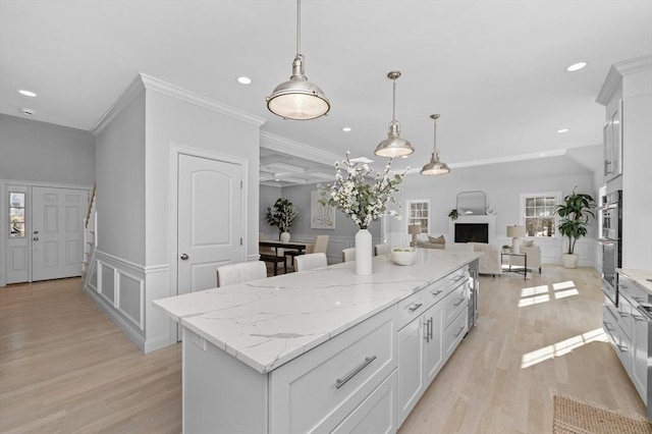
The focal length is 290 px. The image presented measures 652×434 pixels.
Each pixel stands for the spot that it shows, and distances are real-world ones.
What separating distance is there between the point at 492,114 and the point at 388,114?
4.65ft

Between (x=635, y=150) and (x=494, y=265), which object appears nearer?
(x=635, y=150)

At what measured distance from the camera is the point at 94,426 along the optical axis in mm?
1869

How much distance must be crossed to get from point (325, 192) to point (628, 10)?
95.5 inches

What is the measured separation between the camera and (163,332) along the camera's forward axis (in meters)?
3.01

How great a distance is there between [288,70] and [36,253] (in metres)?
6.52

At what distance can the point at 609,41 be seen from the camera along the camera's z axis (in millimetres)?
2365

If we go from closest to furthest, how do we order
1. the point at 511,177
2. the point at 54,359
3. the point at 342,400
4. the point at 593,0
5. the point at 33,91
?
the point at 342,400 → the point at 593,0 → the point at 54,359 → the point at 33,91 → the point at 511,177

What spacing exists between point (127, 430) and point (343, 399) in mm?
1560

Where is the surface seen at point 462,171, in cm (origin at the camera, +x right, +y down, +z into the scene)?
(399, -133, 855)

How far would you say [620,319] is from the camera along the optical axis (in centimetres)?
239

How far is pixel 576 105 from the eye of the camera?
3.67 metres

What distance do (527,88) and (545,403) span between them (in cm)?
303

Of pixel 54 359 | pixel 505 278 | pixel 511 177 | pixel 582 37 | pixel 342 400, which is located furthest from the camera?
pixel 511 177

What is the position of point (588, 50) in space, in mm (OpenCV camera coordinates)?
(2241, -1423, 2492)

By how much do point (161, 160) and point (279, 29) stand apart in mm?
1804

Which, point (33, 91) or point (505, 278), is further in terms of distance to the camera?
point (505, 278)

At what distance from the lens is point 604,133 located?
335 cm

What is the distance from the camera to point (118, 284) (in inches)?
138

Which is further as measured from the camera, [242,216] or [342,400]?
[242,216]

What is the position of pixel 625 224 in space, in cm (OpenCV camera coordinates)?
(273, 7, 266)

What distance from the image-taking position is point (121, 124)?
11.5 feet

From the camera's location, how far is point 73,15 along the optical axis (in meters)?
2.04
